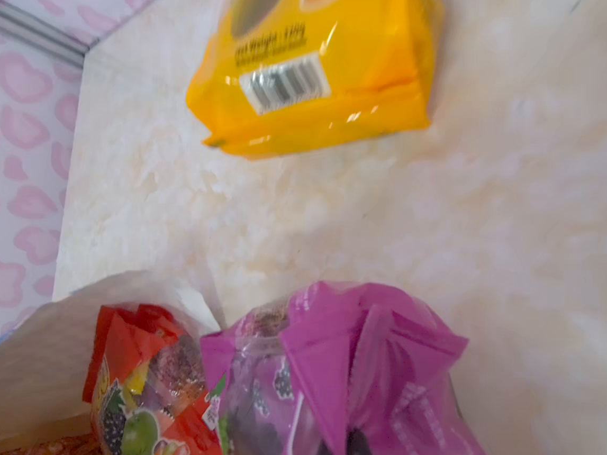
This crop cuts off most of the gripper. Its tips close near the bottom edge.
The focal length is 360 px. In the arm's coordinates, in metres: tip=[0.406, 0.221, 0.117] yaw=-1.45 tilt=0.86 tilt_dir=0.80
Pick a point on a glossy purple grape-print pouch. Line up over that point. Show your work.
Glossy purple grape-print pouch: pixel (385, 361)
Spot straight below the gripper: (463, 385)
Error right in the picture ~ 0.010 m, after correcting for the viewing angle (in raw pixels, the point is left of the landing spot)
Error up in the picture ~ 0.022 m
Picture right, in the arm's axes = (cos(yaw), sin(yaw)) = (cos(-1.45), sin(-1.45)) = (0.121, -0.993)
Picture up, in the arm's axes = (-sin(yaw), cos(yaw)) = (0.993, 0.121)
Move = error right * picture right + error up * picture up = 0.010 * (0.121, -0.993) + 0.022 * (0.993, 0.121) = (0.023, -0.007) m
Goal = tip + move = (0.406, 0.221) + (0.023, -0.007) = (0.429, 0.214) m
Length of the move = sqrt(0.023**2 + (-0.007)**2) = 0.024 m
Already lined up (within 0.02 m)? 0.024 >= 0.02, so no
